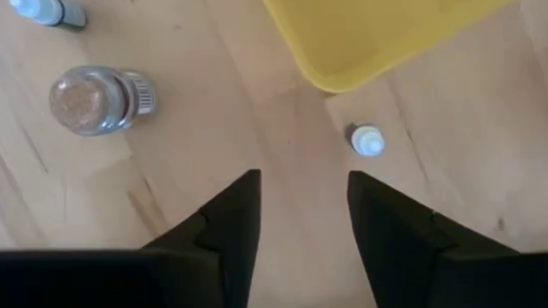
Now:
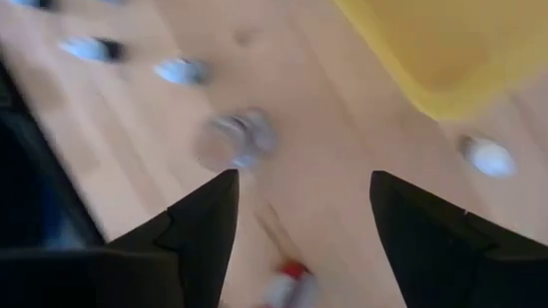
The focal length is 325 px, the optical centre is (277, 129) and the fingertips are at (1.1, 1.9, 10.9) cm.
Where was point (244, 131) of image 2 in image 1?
[121, 90]
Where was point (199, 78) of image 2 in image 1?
[74, 23]
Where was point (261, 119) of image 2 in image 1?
[145, 80]
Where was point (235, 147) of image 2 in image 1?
[106, 104]
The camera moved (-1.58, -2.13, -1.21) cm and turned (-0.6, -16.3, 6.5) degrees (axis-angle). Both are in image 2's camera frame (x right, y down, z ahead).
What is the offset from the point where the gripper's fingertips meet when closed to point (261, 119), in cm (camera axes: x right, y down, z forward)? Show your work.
Match in image 1: (145, 80)
Lens distortion: small
Corrected for the turn = (145, 80) rotated by (0.6, 16.3, -6.5) degrees = (239, 89)
Shift in y = 89 − 119 = -30 px
Pixels from centre = 89 − 129 = -40 px
Depth = (focal length × move down − pixels from centre × move ahead) / shift = (325 × (-2.13) − (-40) × (-1.21)) / (-30) = (-692.25 − 48.4) / (-30) = -740.65 / (-30) = 24.7 cm
Right of the camera = (x − centre x) × depth / focal length = (261 − 277) × 24.7 / 325 = -1.2 cm
Down from the camera = (y − centre y) × depth / focal length = (119 − 129) × 24.7 / 325 = -0.8 cm
Offset = (right, down, depth) − fingertips = (-1.2, -0.8, 24.7) − (1.1, 1.9, 10.9) = (-2.3, -2.7, 13.8) cm
Between the fingers? no
